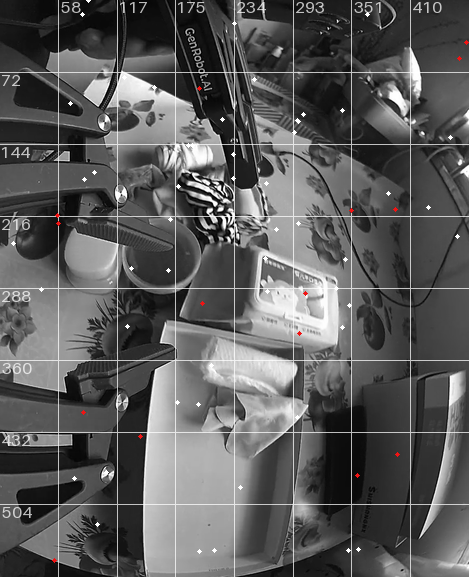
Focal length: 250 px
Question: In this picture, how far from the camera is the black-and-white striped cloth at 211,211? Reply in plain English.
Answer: Depth: 241mm.

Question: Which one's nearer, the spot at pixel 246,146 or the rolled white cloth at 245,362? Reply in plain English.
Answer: The spot at pixel 246,146 is the nearer one.

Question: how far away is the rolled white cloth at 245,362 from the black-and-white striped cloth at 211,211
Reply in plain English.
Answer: 153mm

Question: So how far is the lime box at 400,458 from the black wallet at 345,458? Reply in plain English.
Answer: Around 81mm.

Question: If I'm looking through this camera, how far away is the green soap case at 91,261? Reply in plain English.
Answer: Somewhere near 180mm.

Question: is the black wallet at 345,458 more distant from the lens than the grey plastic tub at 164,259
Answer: yes

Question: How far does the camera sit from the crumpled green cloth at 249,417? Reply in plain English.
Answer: 207mm.

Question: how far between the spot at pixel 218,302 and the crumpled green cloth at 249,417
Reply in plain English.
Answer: ~112mm

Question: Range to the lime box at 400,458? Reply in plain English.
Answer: Approximately 222mm.

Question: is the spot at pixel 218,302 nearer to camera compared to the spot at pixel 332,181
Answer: yes

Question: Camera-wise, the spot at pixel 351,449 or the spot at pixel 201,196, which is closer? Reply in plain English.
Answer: The spot at pixel 201,196 is in front.

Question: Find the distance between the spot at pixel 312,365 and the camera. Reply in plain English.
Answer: Maybe 302mm.

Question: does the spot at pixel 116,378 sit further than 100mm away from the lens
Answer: no

